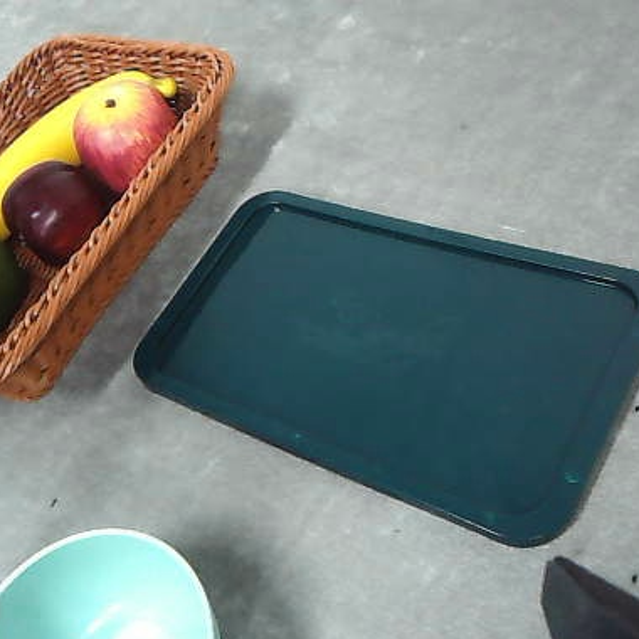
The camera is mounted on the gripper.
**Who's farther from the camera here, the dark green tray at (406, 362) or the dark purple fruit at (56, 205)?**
dark purple fruit

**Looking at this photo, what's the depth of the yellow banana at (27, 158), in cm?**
54.1

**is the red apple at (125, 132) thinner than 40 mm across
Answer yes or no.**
no

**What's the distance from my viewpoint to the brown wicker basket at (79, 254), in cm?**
44.5

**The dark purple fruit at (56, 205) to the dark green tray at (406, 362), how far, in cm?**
24.5

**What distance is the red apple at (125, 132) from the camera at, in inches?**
19.2

